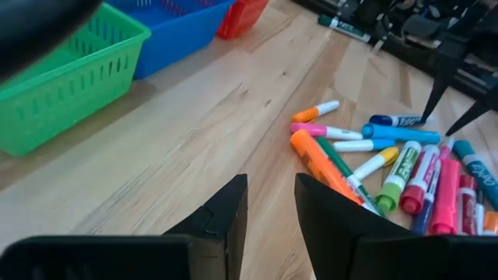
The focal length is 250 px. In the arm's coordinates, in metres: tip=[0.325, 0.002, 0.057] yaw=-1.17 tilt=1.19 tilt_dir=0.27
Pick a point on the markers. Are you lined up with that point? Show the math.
Markers: pixel (384, 157)
Going straight down, the gripper lands at: (234, 250)
Offset right in the image ≈ 0.150 m
Offset up in the image ≈ 0.111 m
Image right, in the arm's axes = (cos(yaw), sin(yaw)) = (cos(-1.17), sin(-1.17)) = (0.390, -0.921)
Image up, in the arm's axes = (-sin(yaw), cos(yaw)) = (0.921, 0.390)
Move = offset right · image right + offset up · image up = 0.150 · (0.390, -0.921) + 0.111 · (0.921, 0.390) = (0.161, -0.095) m
Goal = tip + move = (0.325, 0.002) + (0.161, -0.095) = (0.486, -0.093) m
Distance to move = √(0.161² + (-0.095)²) = 0.187 m
Lined up (within 0.02 m)? 0.187 ≥ 0.02, so no
